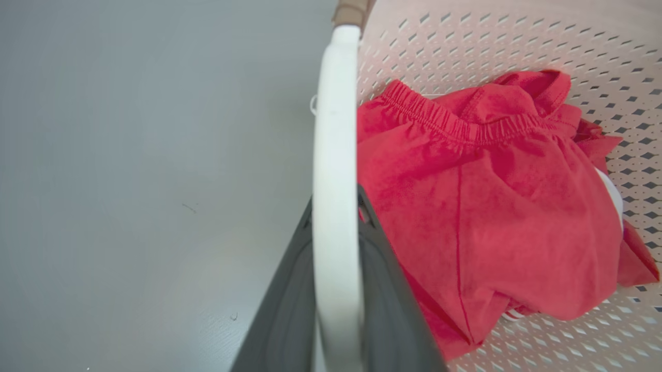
Input: I'd like the distance from the camera to the point at (449, 157). Answer in a sentence.
Output: From where the picture was taken, the point at (449, 157) is about 15.8 centimetres away.
Input: The point at (482, 196) — depth? Answer in a sentence.
Output: The point at (482, 196) is at a depth of 14.0 centimetres.
Input: Is the point at (250, 152) further away from the camera than the point at (445, 226)? (Y/N)
Output: Y
Input: How far away from the viewer does the point at (590, 360) sit? Answer in a sentence.
Output: Judging by eye, the point at (590, 360) is 15.3 centimetres from the camera.
Input: So how far away from us is the point at (228, 86) in this picture? Answer in a sentence.
Output: The camera sees the point at (228, 86) at a depth of 19.7 centimetres.
Input: how far away is the point at (482, 196) from the point at (445, 226)
Answer in a sentence.
Output: The distance from the point at (445, 226) to the point at (482, 196) is 2.7 centimetres.
Input: Give me the range from the camera to the point at (290, 114). Answer in a sentence.
Output: Along the camera's viewing axis, the point at (290, 114) is 20.5 centimetres out.
